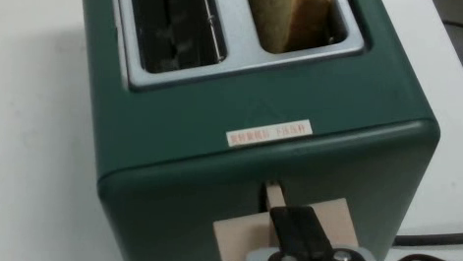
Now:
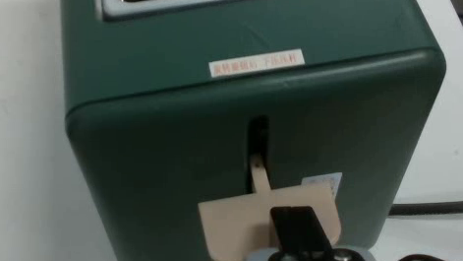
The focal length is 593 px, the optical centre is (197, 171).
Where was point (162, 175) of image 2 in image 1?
[183, 228]
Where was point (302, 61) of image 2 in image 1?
[310, 131]
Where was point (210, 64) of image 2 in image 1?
[227, 134]
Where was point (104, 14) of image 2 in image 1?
[130, 84]
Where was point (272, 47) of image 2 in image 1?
[283, 117]
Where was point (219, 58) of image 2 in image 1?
[235, 128]
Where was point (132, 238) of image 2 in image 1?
out of view
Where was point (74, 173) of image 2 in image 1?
[92, 205]
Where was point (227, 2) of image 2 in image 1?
[241, 73]
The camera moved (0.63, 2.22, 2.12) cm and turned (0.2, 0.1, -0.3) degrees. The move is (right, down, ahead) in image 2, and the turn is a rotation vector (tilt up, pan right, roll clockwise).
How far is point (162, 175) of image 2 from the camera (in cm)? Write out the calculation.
Match in image 1: (183, 228)
Lens distortion: small
Without the rotation = (183, 228) rotated by (-0.2, -0.1, 0.3) degrees = (182, 230)
Parallax in y = 230 - 175 = 55 px
Pixels from centre = 230 - 171 = 59 px
Depth = (focal length × move down - pixels from centre × move ahead) / parallax = (593 × 2.22 - 59 × 2.12) / 55 = (1316.46 - 125.08) / 55 = 1191.38 / 55 = 21.7 cm
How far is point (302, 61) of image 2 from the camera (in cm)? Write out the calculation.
Match in image 1: (310, 131)
Lens distortion: small
Without the rotation = (310, 131) rotated by (-0.2, -0.1, 0.3) degrees = (309, 134)
Parallax in y = 134 - 61 = 73 px
Pixels from centre = 134 - 171 = -37 px
Depth = (focal length × move down - pixels from centre × move ahead) / parallax = (593 × 2.22 - (-37) × 2.12) / 73 = (1316.46 - (-78.44)) / 73 = 1394.9 / 73 = 19.1 cm
